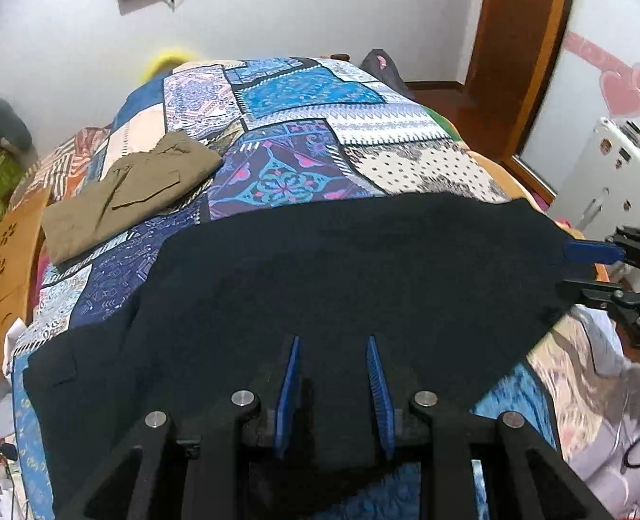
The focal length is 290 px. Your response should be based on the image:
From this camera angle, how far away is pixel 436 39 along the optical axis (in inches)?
62.32

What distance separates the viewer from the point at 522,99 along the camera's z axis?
55.29 inches

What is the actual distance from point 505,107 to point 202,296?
225.4 centimetres

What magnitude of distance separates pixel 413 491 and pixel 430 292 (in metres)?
0.134

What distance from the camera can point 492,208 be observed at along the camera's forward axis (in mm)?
319

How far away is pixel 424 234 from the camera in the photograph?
0.240 meters

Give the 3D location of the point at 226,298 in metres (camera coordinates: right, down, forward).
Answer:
(-0.068, 0.027, 0.202)

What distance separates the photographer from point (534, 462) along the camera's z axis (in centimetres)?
4.3

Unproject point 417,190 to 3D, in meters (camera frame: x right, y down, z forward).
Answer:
(0.125, -0.091, 0.358)

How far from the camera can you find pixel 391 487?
0.110 metres

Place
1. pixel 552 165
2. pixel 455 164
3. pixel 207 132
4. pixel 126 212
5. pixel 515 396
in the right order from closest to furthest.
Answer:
pixel 515 396 → pixel 126 212 → pixel 455 164 → pixel 207 132 → pixel 552 165

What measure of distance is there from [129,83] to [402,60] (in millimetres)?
1740

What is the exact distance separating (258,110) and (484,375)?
1.892 ft

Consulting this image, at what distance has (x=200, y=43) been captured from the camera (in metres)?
1.106

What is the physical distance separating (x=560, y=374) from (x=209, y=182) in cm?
45.7

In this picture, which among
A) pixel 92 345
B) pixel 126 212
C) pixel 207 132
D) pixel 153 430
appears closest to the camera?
pixel 153 430

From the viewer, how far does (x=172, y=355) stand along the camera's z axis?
0.580 feet

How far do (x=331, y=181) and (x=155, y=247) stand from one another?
23.8 cm

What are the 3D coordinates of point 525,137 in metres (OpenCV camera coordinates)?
(1.019, -0.631, 1.106)

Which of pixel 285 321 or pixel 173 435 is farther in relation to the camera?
pixel 285 321

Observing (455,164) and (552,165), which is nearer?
(455,164)

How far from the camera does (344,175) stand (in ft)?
1.241

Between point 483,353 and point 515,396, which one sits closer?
point 515,396
